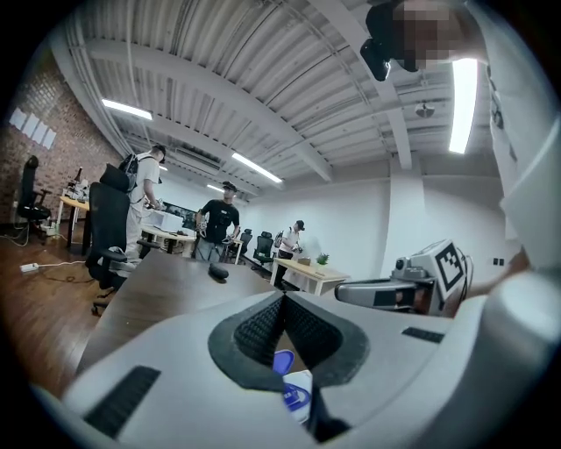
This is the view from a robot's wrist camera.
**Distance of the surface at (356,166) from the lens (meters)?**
2.45 m

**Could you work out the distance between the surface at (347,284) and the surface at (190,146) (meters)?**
4.53 m

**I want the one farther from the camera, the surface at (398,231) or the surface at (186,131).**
The surface at (186,131)

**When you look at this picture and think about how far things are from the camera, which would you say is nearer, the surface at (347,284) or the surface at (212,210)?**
The surface at (347,284)

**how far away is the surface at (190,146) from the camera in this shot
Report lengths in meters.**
3.00 m

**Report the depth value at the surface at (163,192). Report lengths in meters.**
3.93 m

